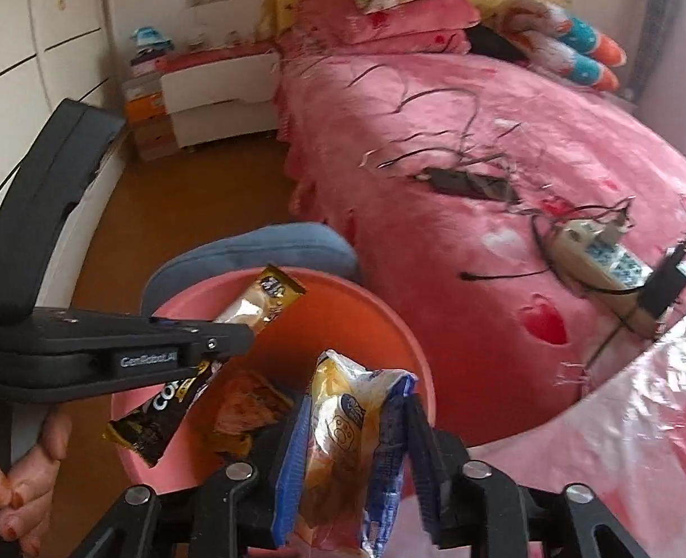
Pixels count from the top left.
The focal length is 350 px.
What is the depth value of the spot at (592, 476), in inches? No need to be exact. Return JSON.
Answer: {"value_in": 4}
Could you figure out which of the spot at (476, 58) and the yellow snack wrapper @ (343, 441) is farther away? Return JSON.
Answer: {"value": "spot at (476, 58)"}
Tell me how far into the scene the spot at (340, 129) sits, measured from the camera. Use inches. No need to be exact. Return JSON.
Answer: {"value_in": 24}
Looking at this photo, is the spot at (468, 390) farther from the camera than the spot at (500, 475)? Return JSON.
Answer: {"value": true}
Quick check: how far is the yellow snack wrapper @ (343, 441) from the spot at (340, 129), in inches? No need to be exact. Return JSON.
Answer: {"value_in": 24}
What's the camera depth reading for the spot at (633, 257), in inches? No need to be exact. Return JSON.
Answer: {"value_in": 13}
